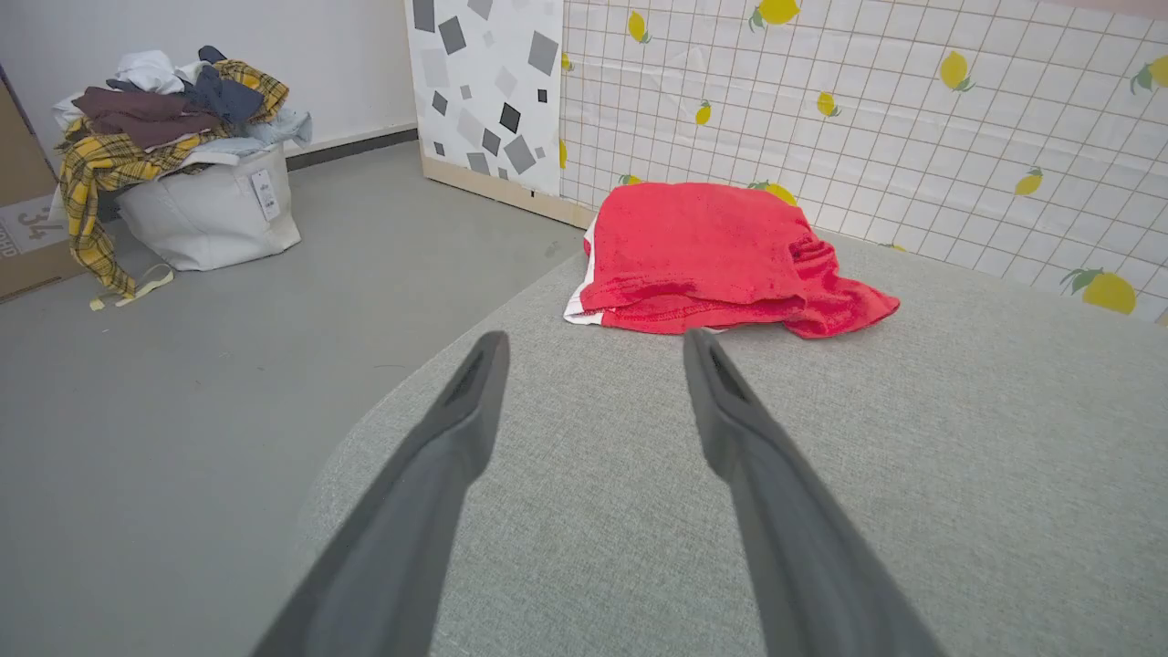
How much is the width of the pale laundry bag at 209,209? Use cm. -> 22 cm or so.
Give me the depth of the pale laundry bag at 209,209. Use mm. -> Its depth is about 934 mm.
